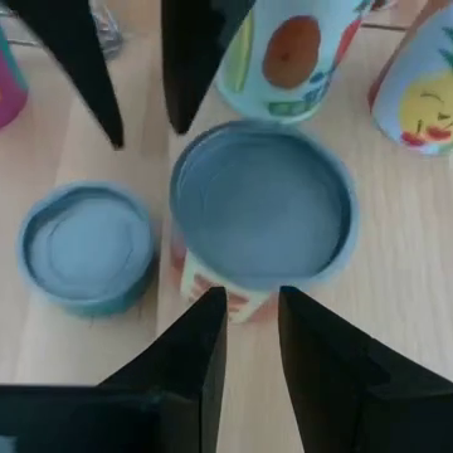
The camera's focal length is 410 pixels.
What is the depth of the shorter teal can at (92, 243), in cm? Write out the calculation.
Actual size ≈ 6.3 cm
Edges: (52, 298), (129, 194)
Size in pixels = √((129 - 52)² + (298 - 194)²) = 129 px
Depth = focal length × actual size / size in pixels = 410 × 6.3 / 129 = 20.0 cm
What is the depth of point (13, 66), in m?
0.237
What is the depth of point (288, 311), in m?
0.091
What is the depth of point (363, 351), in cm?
6.9
